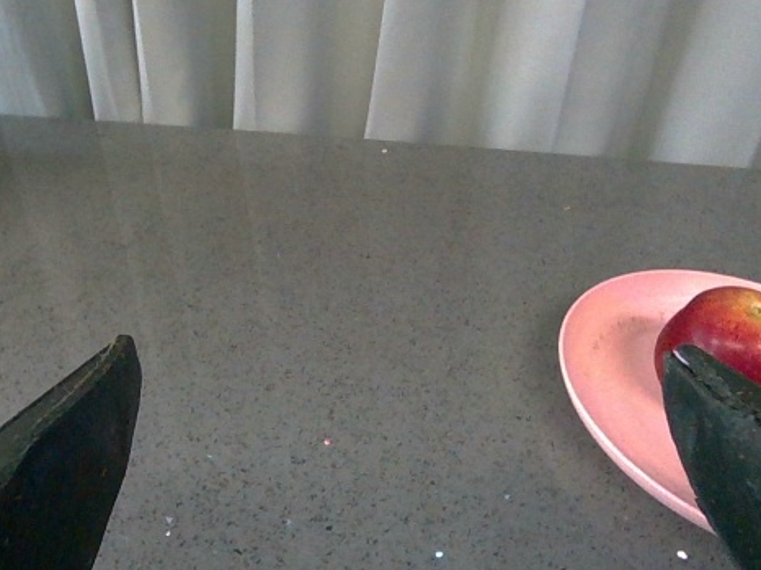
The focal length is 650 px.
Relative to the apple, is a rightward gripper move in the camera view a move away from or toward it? toward
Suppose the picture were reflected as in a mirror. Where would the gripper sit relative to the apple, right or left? right
